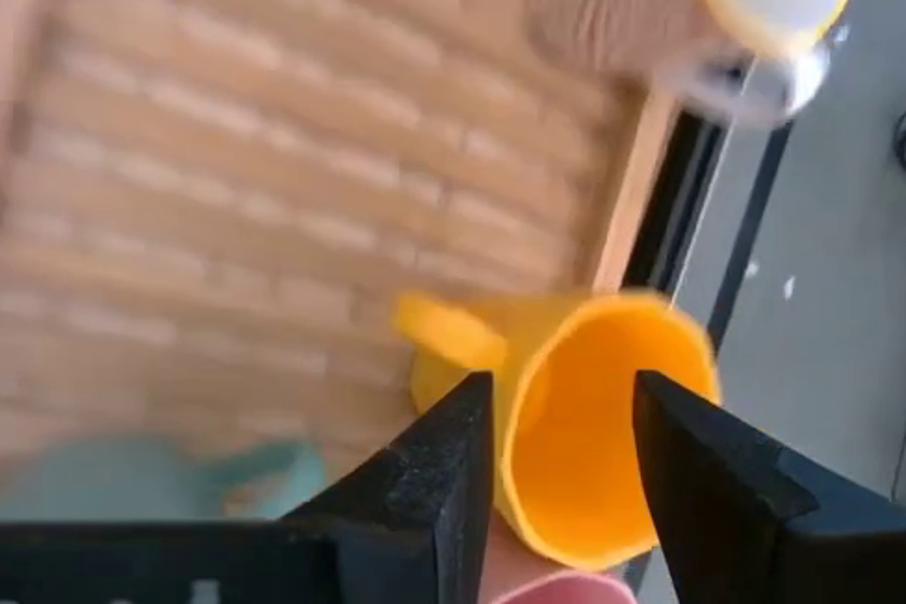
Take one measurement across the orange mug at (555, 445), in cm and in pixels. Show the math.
True size: about 8.5 cm
Edges: (554, 297), (556, 562)
Apparent size = sqrt((556 - 554)^2 + (562 - 297)^2) = 265 px
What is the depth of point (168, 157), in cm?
19.8
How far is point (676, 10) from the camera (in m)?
0.195
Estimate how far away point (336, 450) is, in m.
0.240
